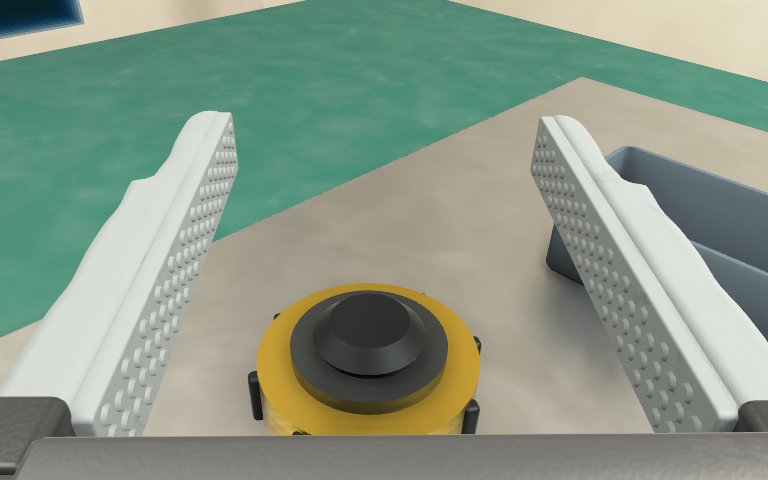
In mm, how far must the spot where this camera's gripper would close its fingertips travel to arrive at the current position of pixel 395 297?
86

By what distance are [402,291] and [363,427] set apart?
0.228 ft

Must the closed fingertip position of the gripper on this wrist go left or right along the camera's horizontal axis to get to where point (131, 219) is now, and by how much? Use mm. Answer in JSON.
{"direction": "left", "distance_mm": 48}

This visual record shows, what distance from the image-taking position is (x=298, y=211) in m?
0.398

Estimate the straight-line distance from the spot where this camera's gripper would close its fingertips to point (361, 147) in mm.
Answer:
338

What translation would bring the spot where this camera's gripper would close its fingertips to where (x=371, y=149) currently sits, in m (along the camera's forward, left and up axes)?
(0.332, 0.011, 0.047)

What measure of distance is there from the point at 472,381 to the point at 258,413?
0.078 m

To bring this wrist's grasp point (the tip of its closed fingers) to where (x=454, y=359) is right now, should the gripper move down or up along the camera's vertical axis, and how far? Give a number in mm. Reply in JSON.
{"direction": "down", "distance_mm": 69}

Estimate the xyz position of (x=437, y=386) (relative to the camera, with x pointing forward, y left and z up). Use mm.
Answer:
(209, -18, -50)

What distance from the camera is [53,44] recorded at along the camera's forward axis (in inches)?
63.95

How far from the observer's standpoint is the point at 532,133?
0.508 metres

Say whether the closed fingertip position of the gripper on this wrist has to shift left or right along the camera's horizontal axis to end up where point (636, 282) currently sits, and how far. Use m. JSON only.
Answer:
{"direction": "right", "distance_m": 0.043}

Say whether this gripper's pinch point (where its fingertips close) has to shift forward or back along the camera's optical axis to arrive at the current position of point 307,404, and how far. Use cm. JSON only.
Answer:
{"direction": "forward", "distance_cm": 3.4}

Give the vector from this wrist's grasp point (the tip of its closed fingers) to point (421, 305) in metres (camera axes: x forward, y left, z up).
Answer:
(0.068, -0.014, -0.052)

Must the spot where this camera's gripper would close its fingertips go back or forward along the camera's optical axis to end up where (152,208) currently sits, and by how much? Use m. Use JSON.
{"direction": "back", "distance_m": 0.048}

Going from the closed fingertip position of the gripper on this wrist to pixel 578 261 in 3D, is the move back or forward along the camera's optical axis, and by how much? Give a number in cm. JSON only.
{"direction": "back", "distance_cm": 3.5}

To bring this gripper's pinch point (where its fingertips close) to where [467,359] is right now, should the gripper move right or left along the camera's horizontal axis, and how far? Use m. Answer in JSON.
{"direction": "right", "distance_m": 0.029}

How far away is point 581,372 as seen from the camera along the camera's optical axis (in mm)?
289

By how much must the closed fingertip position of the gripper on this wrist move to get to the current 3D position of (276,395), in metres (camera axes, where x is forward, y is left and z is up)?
(0.037, 0.036, -0.078)

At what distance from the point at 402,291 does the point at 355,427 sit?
70mm
